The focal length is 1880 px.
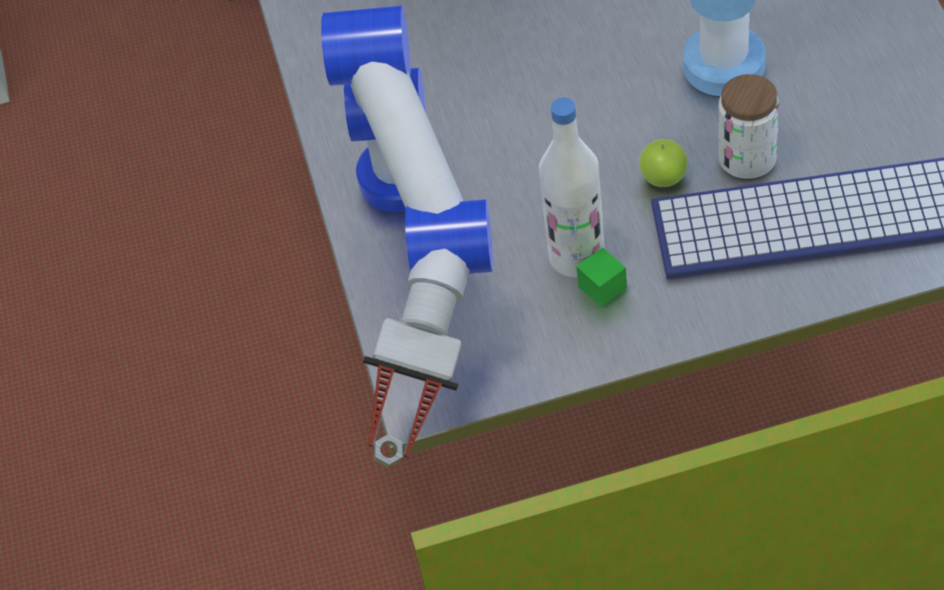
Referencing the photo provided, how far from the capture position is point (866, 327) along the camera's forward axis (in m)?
3.28

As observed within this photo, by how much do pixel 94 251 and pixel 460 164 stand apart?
1151 mm

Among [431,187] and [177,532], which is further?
[177,532]

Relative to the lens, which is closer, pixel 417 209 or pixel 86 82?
pixel 417 209

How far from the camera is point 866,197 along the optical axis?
99.18 inches

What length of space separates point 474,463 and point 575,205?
91.5 centimetres

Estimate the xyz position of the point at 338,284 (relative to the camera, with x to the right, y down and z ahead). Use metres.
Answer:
(-0.245, -0.020, 3.453)

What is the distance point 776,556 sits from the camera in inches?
81.42

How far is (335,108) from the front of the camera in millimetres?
2734

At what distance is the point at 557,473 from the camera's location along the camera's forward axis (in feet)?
10.40

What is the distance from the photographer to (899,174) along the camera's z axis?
2.54m

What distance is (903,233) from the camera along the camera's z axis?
2.48 m

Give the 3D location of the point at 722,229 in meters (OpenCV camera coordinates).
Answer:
(0.336, -0.087, 2.516)

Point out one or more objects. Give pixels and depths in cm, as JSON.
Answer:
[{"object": "jar", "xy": [748, 126], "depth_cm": 248.5}, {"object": "keyboard", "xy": [801, 218], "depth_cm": 250.9}]

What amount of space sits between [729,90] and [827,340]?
0.89 metres

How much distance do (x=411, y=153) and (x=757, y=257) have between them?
50.7 cm

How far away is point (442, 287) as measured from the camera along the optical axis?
7.419 ft

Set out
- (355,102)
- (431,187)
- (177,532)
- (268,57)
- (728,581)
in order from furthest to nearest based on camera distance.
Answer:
1. (268,57)
2. (177,532)
3. (355,102)
4. (431,187)
5. (728,581)
